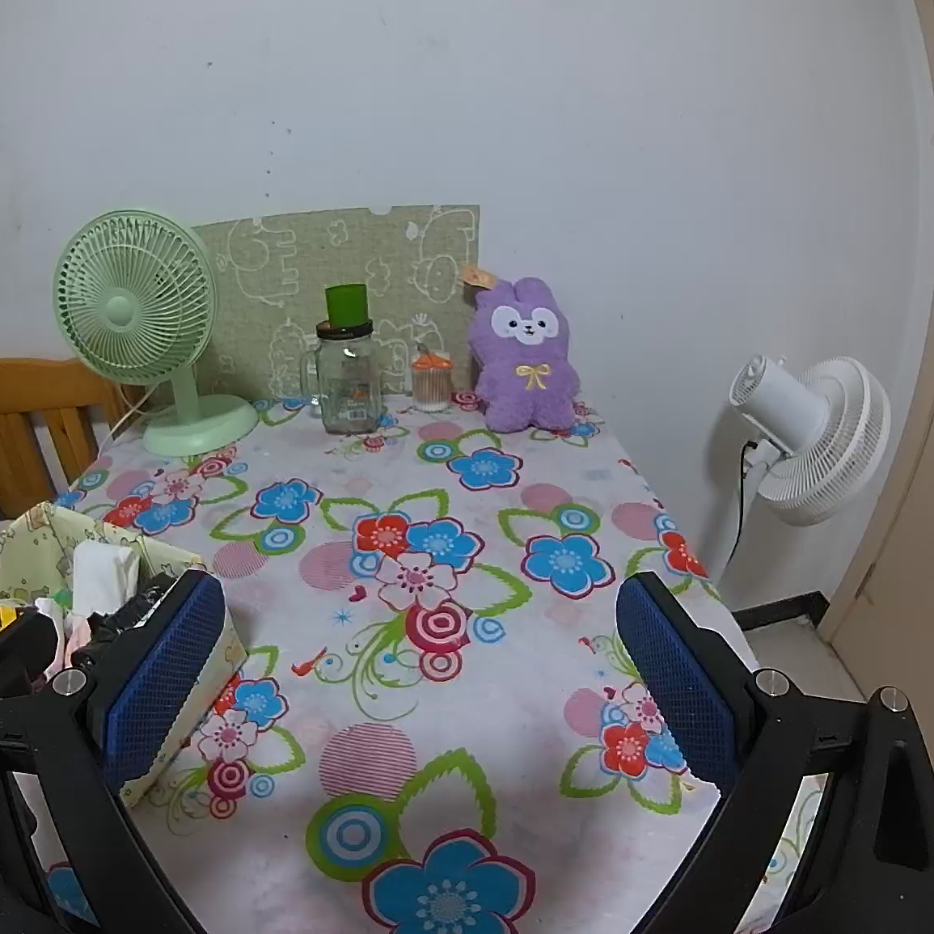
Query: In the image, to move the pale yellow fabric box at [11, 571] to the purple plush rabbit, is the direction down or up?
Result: Up.
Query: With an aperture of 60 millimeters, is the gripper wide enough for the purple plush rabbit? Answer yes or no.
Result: No.
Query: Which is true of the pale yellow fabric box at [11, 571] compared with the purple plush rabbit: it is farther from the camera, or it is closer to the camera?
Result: Closer.
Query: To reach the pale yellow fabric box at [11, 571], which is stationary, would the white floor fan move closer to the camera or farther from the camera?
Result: Closer.
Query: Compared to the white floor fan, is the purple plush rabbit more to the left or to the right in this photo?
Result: Left.
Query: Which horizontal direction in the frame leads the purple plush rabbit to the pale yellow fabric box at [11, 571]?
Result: Left.
